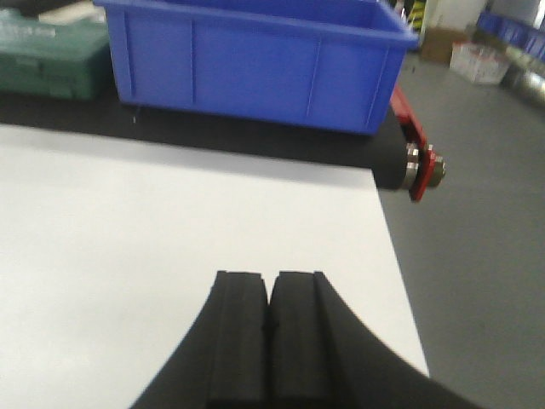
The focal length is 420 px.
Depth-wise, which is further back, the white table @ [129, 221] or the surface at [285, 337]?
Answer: white table @ [129, 221]
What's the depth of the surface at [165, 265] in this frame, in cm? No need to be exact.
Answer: 47
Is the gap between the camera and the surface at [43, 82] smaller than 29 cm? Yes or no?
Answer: no
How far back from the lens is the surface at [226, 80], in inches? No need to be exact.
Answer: 27
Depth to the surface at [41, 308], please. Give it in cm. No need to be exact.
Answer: 41
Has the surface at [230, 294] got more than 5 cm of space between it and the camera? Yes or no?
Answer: yes
